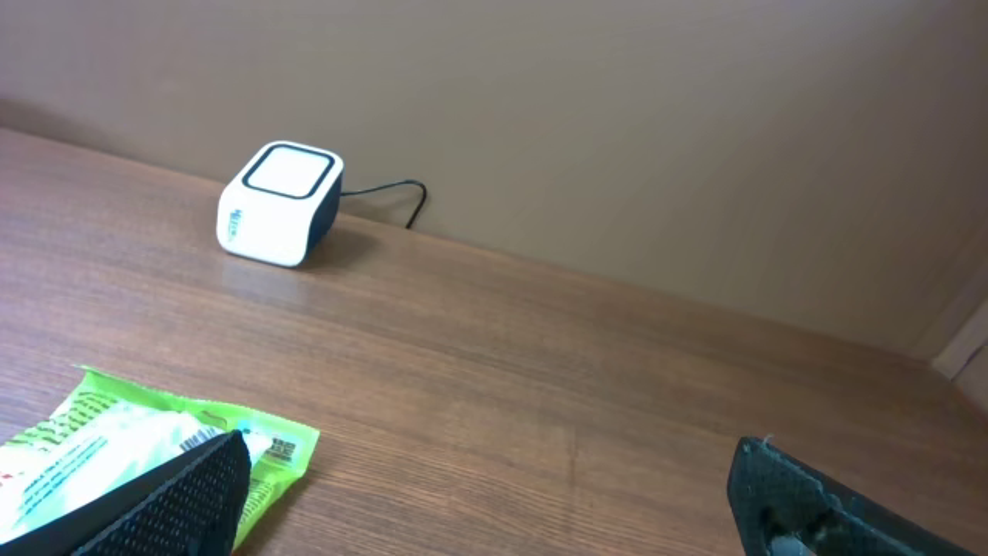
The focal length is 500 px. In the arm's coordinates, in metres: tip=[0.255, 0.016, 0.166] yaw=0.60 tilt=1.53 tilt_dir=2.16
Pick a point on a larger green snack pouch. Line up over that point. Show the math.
Larger green snack pouch: at (121, 425)
Going straight down, the gripper lands: below the picture
Offset right in the picture ≈ -0.158 m
Offset up in the picture ≈ 0.119 m
Picture right, in the arm's axes = (cos(yaw), sin(yaw)) = (cos(0.60), sin(0.60)) = (0.825, 0.565)
Picture up, in the arm's axes = (-sin(yaw), cos(yaw)) = (-0.565, 0.825)
Move = offset right × picture right + offset up × picture up = -0.158 × (0.825, 0.565) + 0.119 × (-0.565, 0.825) = (-0.198, 0.009) m
Target = tip + move = (0.255, 0.016) + (-0.198, 0.009) = (0.057, 0.025) m
Length of the move = √((-0.198)² + 0.009²) = 0.198 m
Already lined up (within 0.02 m)? 0.198 ≥ 0.02, so no
